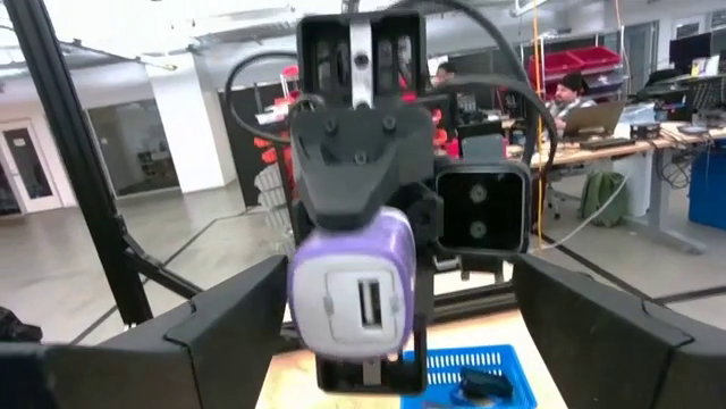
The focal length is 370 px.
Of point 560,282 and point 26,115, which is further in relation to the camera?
point 26,115

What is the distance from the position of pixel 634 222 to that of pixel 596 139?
897mm

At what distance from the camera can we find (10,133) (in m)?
4.662

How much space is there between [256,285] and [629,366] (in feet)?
0.245

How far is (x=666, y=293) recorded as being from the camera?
2.029 meters

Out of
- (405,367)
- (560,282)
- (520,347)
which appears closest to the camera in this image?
(560,282)

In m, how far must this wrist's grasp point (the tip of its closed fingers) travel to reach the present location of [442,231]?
0.082

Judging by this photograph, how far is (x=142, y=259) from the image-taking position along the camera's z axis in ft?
1.943

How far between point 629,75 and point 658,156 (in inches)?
108.64

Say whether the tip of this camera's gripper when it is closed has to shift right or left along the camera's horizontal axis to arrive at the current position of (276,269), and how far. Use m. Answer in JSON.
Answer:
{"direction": "left", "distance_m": 0.033}

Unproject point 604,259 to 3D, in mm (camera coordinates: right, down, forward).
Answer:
(1659, 363, 2512)

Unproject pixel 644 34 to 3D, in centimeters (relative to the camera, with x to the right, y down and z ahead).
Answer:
(351.6, -215.4, 453.9)

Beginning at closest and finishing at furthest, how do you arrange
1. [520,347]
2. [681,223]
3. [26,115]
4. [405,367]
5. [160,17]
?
[405,367] → [520,347] → [681,223] → [160,17] → [26,115]

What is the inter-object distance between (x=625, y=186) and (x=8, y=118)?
6846 millimetres

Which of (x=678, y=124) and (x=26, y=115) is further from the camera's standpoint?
(x=26, y=115)

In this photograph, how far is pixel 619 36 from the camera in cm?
456.0

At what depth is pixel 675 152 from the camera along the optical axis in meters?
2.451

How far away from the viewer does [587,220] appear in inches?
114.57

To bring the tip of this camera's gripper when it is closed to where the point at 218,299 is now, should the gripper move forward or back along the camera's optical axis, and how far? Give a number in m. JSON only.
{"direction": "back", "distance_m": 0.035}

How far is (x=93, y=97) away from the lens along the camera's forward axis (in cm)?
471.3

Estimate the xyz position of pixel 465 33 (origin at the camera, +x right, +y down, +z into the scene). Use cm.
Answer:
(125.7, -214.1, 450.8)

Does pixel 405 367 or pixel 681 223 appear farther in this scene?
pixel 681 223

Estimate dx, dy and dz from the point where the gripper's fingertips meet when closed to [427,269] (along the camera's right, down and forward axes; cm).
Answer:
(1.8, 0.9, 5.4)

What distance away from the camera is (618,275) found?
2.295 meters

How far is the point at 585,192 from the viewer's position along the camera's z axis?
3.091 meters

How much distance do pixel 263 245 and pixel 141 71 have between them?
3.137m

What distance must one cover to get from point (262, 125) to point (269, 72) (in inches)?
100.37
